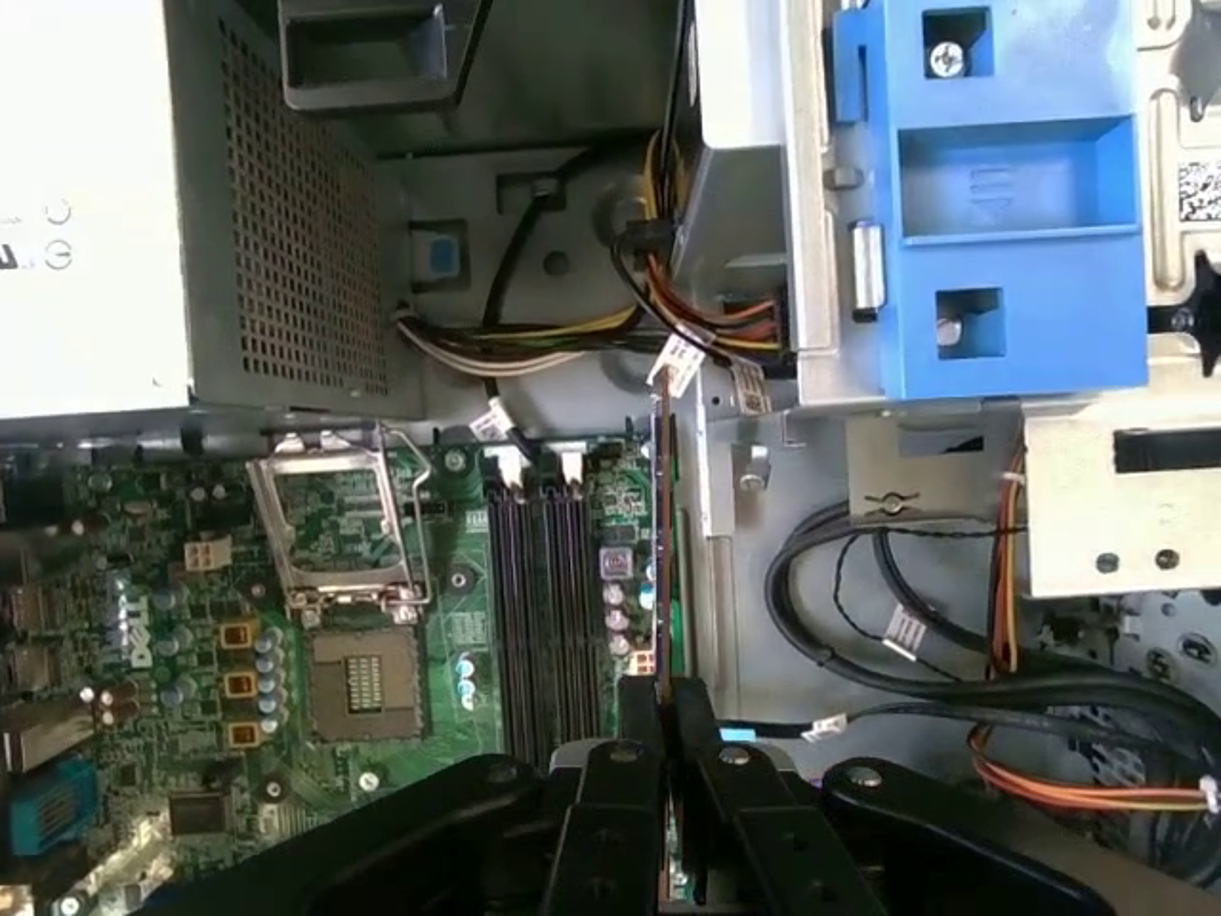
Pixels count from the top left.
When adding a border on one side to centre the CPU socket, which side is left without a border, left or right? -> right
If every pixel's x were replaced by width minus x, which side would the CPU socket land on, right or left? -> right
